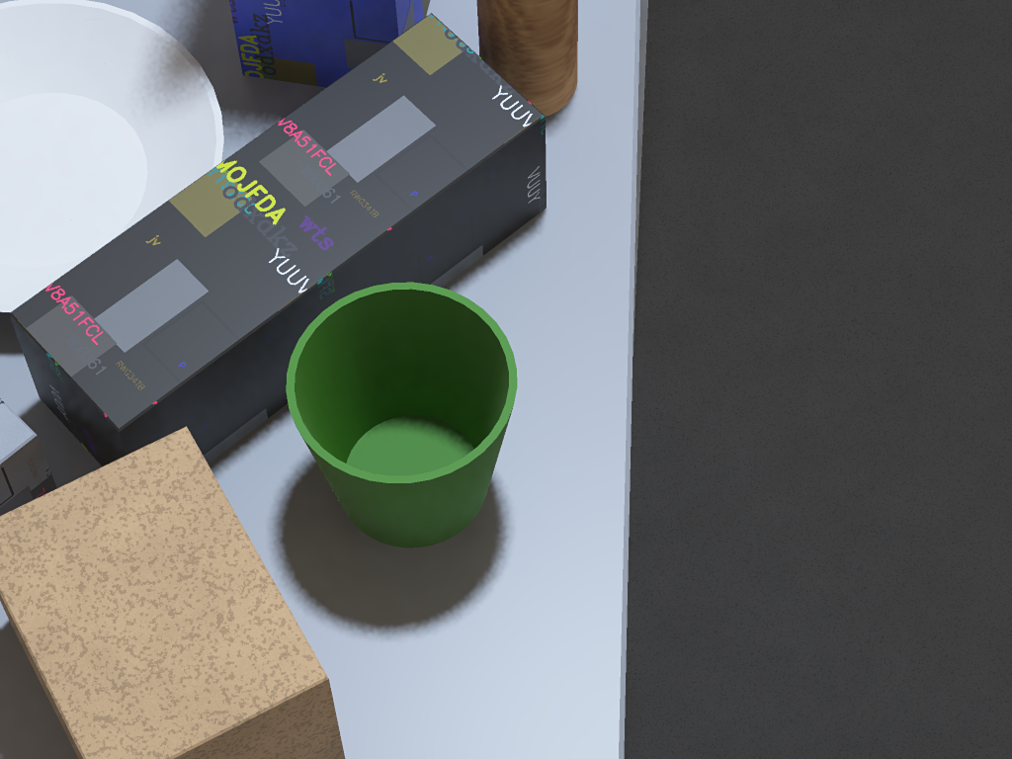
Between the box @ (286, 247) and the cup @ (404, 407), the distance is eight centimetres.
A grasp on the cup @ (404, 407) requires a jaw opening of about eight centimetres.
